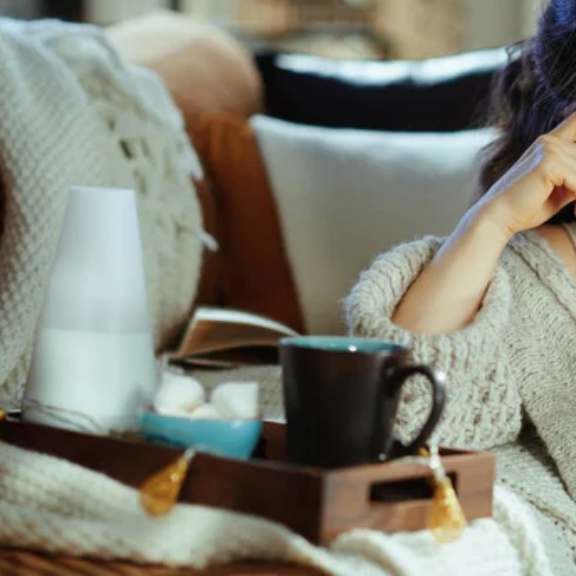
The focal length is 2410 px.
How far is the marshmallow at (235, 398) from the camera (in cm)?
184.7
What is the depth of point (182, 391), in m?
1.855
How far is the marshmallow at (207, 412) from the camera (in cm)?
184.2
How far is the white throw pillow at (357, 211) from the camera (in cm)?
282.3
